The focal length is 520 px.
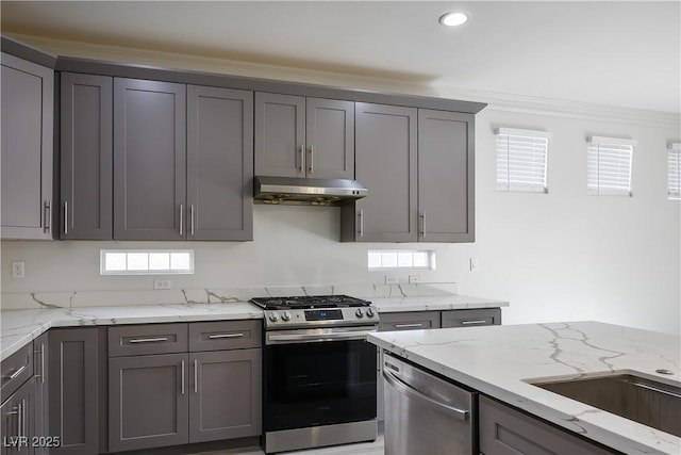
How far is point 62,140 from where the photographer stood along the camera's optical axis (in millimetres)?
3139

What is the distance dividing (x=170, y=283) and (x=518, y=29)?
2841 millimetres

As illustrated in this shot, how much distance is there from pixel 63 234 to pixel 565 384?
9.30ft

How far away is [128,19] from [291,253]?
1890 mm

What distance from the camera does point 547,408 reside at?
1.27 meters

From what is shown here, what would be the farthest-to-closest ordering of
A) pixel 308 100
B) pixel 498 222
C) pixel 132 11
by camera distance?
1. pixel 498 222
2. pixel 308 100
3. pixel 132 11

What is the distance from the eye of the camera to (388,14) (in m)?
3.04

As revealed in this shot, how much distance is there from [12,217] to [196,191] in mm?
1036

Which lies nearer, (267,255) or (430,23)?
(430,23)

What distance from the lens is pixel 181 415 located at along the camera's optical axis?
3.10 m

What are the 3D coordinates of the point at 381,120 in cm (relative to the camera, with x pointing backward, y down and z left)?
(-388, -79, -30)

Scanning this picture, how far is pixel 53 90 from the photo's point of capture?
3115 mm

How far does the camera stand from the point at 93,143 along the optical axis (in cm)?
320

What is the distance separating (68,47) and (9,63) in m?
0.72

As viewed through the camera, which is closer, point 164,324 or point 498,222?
point 164,324

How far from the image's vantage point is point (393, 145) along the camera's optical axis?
3900 mm

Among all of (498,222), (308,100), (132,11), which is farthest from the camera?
(498,222)

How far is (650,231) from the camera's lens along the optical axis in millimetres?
5270

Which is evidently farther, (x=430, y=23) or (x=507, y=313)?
(x=507, y=313)

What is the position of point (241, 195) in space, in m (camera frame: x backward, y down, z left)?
(-3.50, -0.21, 0.67)

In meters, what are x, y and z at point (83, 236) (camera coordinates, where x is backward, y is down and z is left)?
(-3.17, 0.05, 1.56)

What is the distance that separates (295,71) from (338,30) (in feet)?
2.67

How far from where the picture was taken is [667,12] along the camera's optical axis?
3.01 m
